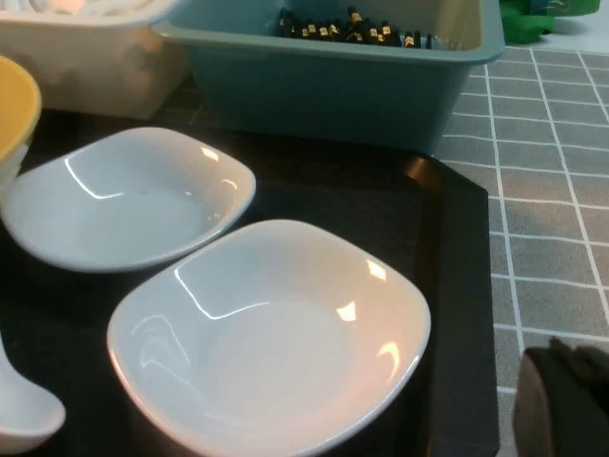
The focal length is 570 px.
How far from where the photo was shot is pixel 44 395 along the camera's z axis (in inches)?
10.10

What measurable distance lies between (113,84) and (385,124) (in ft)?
0.719

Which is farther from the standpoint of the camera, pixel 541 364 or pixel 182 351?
pixel 182 351

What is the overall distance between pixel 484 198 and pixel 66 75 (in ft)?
1.093

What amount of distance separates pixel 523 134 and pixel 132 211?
297 mm

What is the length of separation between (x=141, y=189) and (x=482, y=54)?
22.6 centimetres

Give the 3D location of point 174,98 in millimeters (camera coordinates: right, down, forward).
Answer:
(-113, -113, 516)

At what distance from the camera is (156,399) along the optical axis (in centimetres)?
21.7

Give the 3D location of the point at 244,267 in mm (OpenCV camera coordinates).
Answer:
(-30, 20, 290)

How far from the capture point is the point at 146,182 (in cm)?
37.4

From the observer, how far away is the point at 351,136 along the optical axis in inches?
16.16

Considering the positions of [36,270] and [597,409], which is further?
[36,270]

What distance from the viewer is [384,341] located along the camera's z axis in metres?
0.250

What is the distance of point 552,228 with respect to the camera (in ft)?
1.142

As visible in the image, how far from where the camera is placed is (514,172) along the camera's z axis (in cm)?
40.3

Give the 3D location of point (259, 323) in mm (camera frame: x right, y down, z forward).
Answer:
(-21, 46, 279)

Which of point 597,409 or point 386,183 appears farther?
point 386,183

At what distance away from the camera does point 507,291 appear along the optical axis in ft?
1.003

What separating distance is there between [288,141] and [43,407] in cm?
24.0

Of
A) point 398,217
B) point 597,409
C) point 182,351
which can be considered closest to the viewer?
point 597,409

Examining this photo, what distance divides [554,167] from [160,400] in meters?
0.320

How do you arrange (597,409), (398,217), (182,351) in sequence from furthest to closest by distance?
(398,217)
(182,351)
(597,409)

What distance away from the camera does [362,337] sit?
262 millimetres
